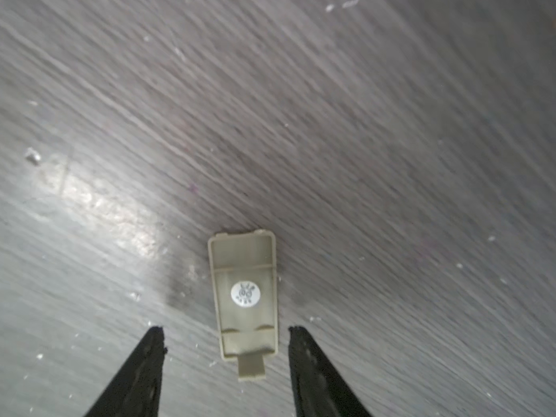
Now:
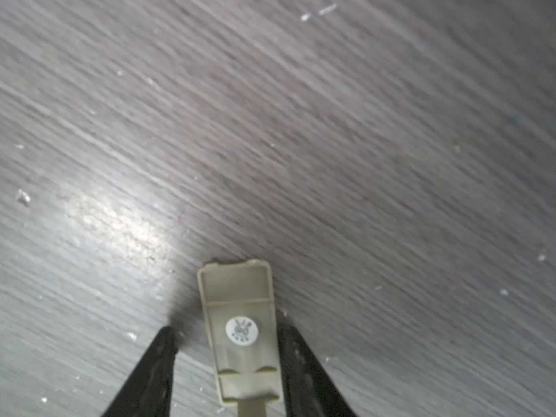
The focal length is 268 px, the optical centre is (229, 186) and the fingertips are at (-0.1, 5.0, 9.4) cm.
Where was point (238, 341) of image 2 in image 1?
[241, 302]
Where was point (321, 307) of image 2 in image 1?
[311, 273]
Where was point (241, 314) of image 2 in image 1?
[246, 278]
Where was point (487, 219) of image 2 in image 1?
[455, 204]
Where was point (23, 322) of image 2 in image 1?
[23, 281]
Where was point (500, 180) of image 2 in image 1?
[469, 172]
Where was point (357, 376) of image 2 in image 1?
[335, 334]
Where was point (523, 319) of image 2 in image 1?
[470, 288]
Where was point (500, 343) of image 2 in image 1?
[450, 307]
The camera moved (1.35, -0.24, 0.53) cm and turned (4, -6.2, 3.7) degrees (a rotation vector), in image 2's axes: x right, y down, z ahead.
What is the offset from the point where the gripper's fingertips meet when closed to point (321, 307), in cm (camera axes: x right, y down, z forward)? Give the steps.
Match in image 1: (311, 273)
Lens distortion: small
Corrected for the turn = (311, 273) rotated by (-4, 6.2, -3.7) degrees = (353, 292)
Shift in x = 353 - 321 = 32 px
Pixels from centre = 353 - 229 = 124 px
Depth = (focal length * move right - pixels from centre * move ahead) / shift = (268 * 1.35 - 124 * 0.53) / 32 = (361.8 - 65.72) / 32 = 296.08 / 32 = 9.3 cm
Right of the camera: about 3.2 cm
Down from the camera: about 3.9 cm
Offset = (right, down, depth) - fingertips = (3.2, 3.9, 9.3) - (-0.1, 5.0, 9.4) = (3.3, -1.1, -0.1) cm
If I closed now, would that point be between the fingertips? maybe
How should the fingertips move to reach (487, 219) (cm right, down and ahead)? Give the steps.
Match in image 1: (455, 204)
Lens distortion: small
Corrected for the turn = (455, 204) rotated by (-4, 6.2, -3.7) degrees = (513, 209)
Shift in x = 513 - 487 = 26 px
Pixels from centre = 513 - 229 = 284 px
Depth = (focal length * move right - pixels from centre * move ahead) / shift = (268 * 1.35 - 284 * 0.53) / 26 = (361.8 - 150.52) / 26 = 211.28 / 26 = 8.1 cm
Right of the camera = (x - centre x) * depth / focal length = (487 - 229) * 8.1 / 268 = 7.8 cm
Down from the camera = (y - centre y) * depth / focal length = (219 - 186) * 8.1 / 268 = 1.0 cm
Offset = (right, down, depth) - fingertips = (7.8, 1.0, 8.1) - (-0.1, 5.0, 9.4) = (7.9, -4.0, -1.3) cm
If I closed now, would that point be between the fingertips? no
